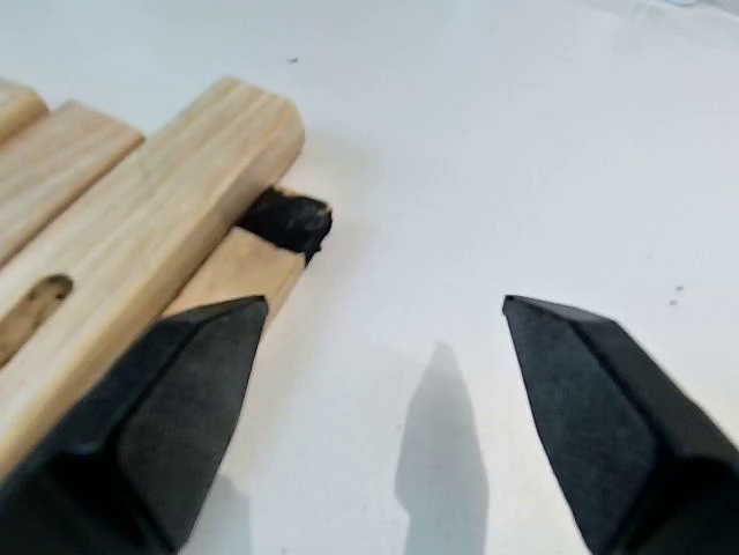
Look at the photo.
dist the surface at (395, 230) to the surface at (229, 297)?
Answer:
0.077 meters
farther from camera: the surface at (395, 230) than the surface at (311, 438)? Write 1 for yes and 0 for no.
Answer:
1
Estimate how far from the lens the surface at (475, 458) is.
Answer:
0.113 meters
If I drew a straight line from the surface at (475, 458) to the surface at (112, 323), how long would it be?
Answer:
0.117 meters
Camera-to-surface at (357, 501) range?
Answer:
0.106 meters
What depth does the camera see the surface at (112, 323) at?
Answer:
0.102 meters
